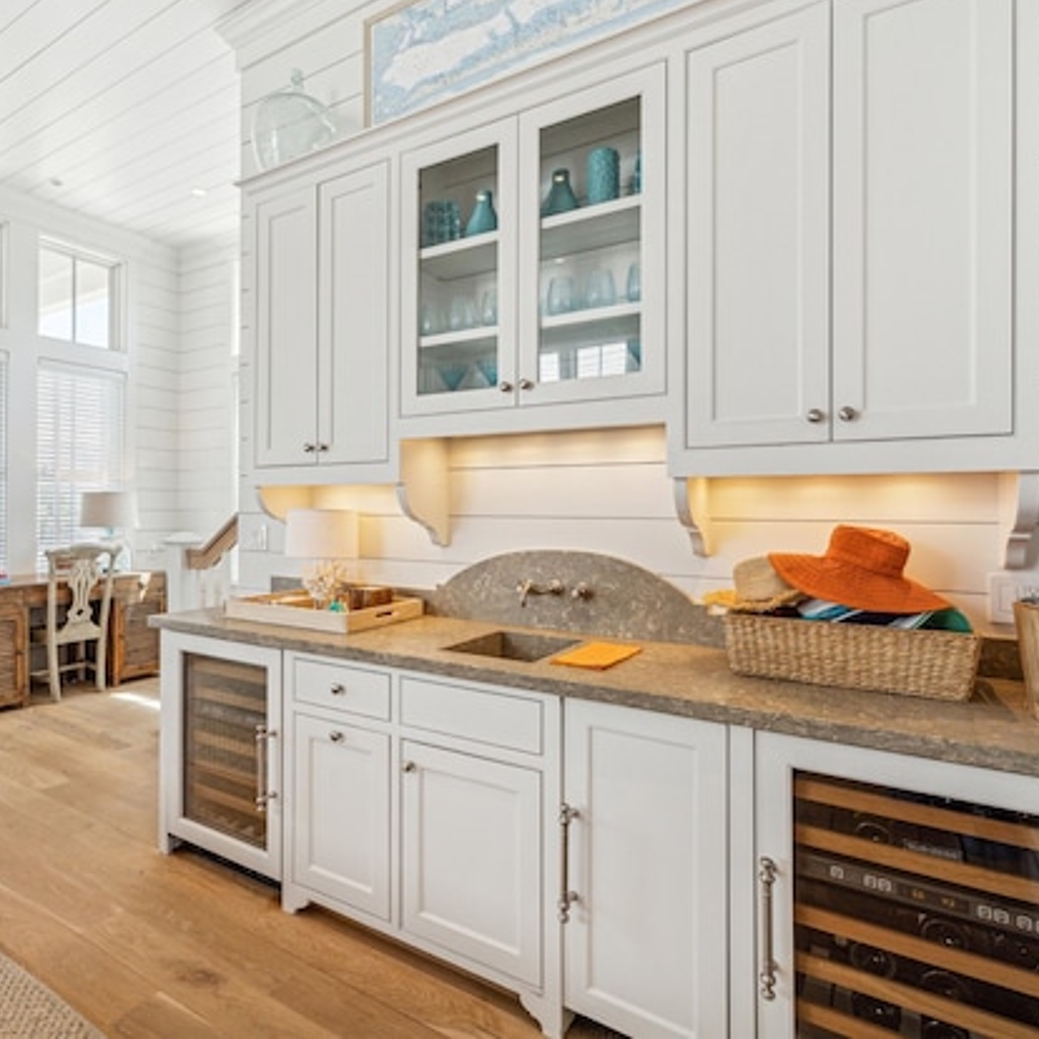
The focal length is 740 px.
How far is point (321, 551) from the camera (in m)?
2.658
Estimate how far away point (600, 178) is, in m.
2.027
